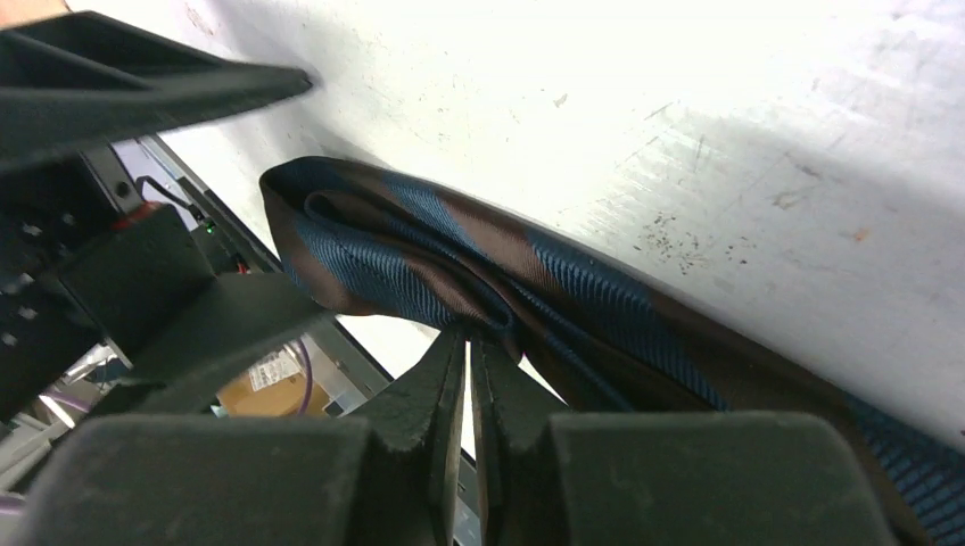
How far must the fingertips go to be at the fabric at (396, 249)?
Approximately 34 millimeters

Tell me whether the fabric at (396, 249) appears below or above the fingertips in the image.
Above

